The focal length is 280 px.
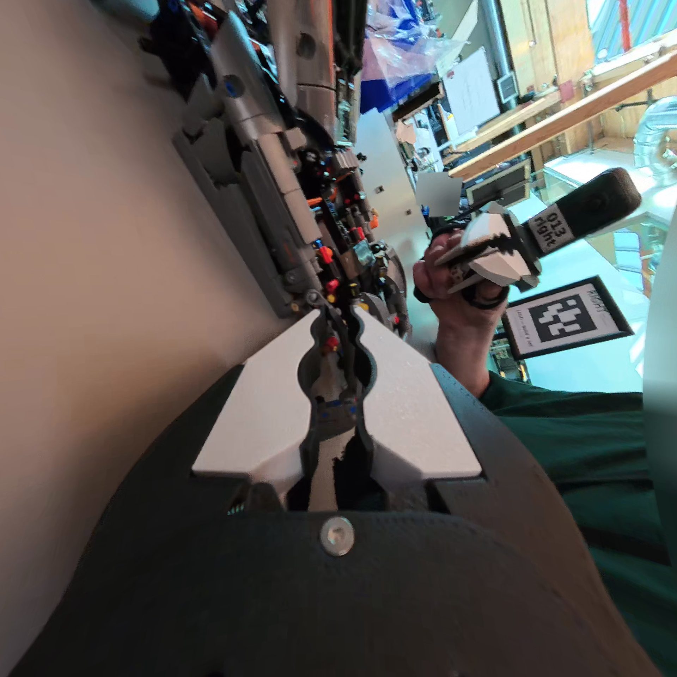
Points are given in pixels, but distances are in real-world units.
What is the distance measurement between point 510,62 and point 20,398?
7.480 meters

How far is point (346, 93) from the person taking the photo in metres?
0.153

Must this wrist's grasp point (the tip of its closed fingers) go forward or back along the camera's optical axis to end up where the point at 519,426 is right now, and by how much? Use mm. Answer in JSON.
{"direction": "forward", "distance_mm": 235}

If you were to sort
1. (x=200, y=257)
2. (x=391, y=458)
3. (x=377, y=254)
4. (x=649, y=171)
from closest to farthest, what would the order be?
(x=391, y=458) < (x=200, y=257) < (x=377, y=254) < (x=649, y=171)

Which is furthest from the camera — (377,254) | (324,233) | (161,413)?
(377,254)

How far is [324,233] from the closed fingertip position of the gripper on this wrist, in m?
0.068

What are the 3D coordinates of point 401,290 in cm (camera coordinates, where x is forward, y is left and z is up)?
(22.2, -4.9, 3.8)

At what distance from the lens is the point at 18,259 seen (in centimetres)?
8.3

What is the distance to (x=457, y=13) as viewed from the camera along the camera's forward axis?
459.1 cm

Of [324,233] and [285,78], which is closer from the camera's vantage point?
[285,78]

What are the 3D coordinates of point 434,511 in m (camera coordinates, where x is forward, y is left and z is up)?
(0.060, -0.020, -0.037)

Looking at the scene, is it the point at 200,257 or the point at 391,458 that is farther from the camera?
the point at 200,257

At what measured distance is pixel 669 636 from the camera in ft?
0.689

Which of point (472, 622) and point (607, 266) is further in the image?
point (607, 266)

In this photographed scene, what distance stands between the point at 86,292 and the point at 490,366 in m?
4.305

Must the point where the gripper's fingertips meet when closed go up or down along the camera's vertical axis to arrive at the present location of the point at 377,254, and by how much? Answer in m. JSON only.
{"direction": "up", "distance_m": 0.051}

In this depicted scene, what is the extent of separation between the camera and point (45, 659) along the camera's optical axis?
4.0 centimetres

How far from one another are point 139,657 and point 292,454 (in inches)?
1.45

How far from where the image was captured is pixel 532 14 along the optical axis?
4532mm

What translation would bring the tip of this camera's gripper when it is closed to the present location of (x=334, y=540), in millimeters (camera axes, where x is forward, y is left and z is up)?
(-99, 1, -53)

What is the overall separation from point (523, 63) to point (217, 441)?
7.472 m

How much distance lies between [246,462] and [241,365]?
3.7cm

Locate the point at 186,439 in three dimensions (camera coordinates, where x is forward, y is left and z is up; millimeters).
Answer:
(70, 37, -25)

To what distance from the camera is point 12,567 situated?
2.72 inches

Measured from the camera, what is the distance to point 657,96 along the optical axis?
3.631 m

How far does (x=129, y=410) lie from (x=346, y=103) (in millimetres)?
180

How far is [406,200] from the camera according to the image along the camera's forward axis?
53.9 centimetres
